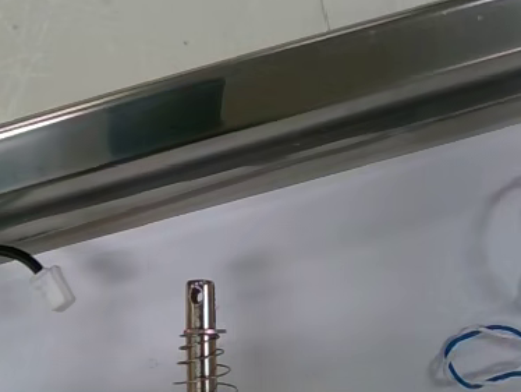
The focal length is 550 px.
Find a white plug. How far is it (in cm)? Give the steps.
Pixel: (53, 285)
Edge pixels: (43, 270), (63, 310)
Apparent size = sqrt((63 - 43)^2 + (310 - 270)^2) = 45 px
Physical size ≈ 1.0 cm
Depth = focal length * physical size / apparent size = 550 * 1.0 / 45 = 12.2 cm
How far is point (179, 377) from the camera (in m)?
0.136
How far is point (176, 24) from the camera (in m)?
0.121
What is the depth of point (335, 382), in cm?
14.0
